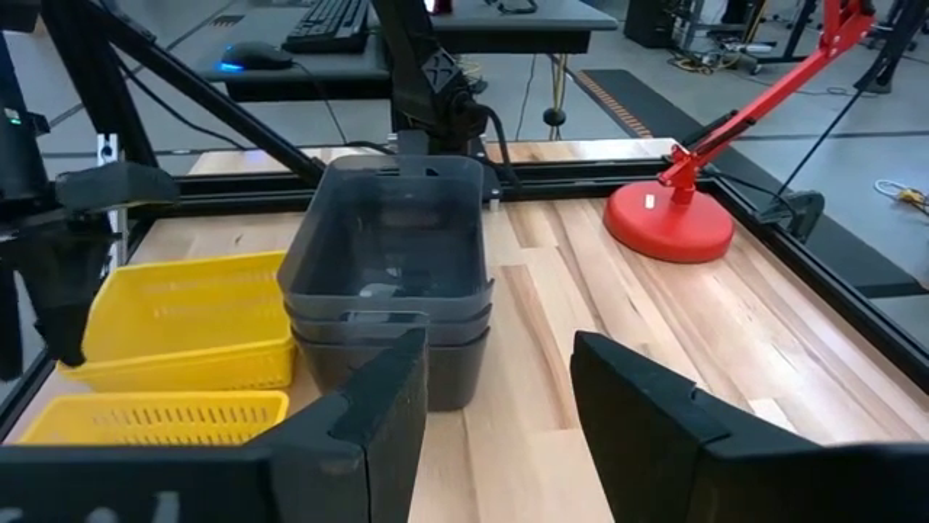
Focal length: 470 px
[INFO] fingertips to the stacked grey baskets seen at <389, 276>: 38.9 centimetres
